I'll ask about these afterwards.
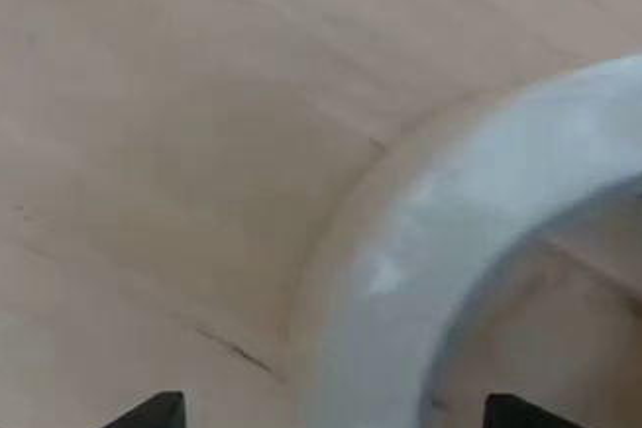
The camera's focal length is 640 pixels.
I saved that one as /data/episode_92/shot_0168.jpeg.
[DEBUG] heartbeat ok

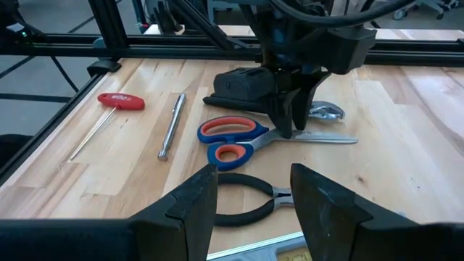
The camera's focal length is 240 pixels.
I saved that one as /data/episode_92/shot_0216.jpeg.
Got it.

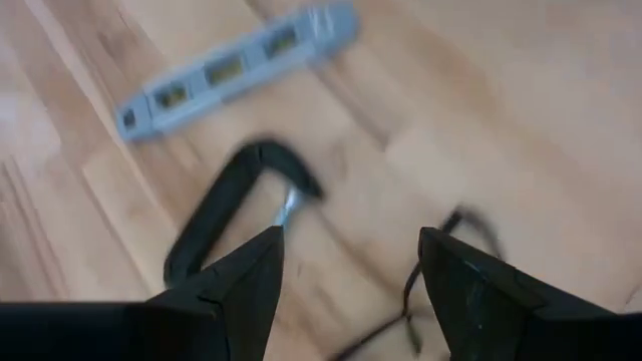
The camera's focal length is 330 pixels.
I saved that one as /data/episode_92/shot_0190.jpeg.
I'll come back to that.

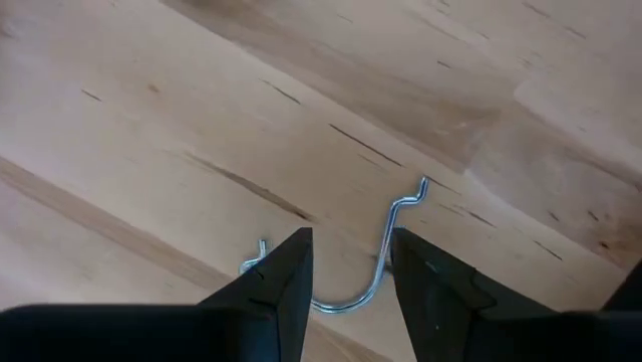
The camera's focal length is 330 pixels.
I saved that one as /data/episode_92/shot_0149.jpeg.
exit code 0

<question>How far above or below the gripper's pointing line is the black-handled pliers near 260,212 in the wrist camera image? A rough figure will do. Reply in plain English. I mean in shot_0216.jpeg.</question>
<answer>Aligning the fingers with the black-handled pliers near 260,212, as seen in the wrist camera, takes a vertical move of 10 centimetres down.</answer>
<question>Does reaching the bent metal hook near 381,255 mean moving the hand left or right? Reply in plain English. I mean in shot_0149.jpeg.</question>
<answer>Aligning the TCP with the bent metal hook near 381,255 requires a shift to the right.</answer>
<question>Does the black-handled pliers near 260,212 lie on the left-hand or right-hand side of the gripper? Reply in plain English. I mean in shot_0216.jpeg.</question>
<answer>Compared with the jaws, the black-handled pliers near 260,212 are off to the right.</answer>
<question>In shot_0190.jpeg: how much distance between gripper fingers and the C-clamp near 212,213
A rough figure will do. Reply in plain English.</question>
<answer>Distance from the fingertips to the C-clamp near 212,213: 18 centimetres.</answer>
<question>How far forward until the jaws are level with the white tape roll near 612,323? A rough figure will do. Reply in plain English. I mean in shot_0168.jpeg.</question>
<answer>Depth-wise, along the approach, the white tape roll near 612,323 lies in front of the fingers by 3 centimetres.</answer>
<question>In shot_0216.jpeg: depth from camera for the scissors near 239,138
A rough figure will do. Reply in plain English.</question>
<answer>The depth of the scissors near 239,138 is 29 centimetres.</answer>
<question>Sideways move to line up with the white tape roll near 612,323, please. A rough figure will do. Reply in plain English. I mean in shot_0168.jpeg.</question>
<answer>Measured left/right from the fingertips, the white tape roll near 612,323 sits 6 centimetres to the right.</answer>
